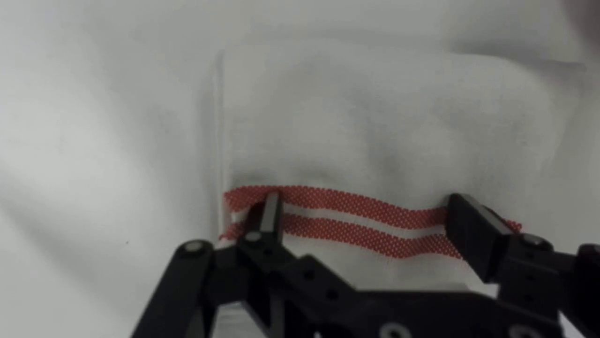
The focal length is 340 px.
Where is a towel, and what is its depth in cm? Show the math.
Location: (369, 129)
Opposite edges: (214, 151), (540, 182)
Size in pixels = √((540 - 214)² + (182 - 151)²) = 327 px
True size ≈ 15.5 cm
Distance = focal length × true size / size in pixels = 340 × 15.5 / 327 = 16.1 cm
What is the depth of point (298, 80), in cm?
14.9
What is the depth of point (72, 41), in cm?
14.7
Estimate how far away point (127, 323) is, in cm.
19.3
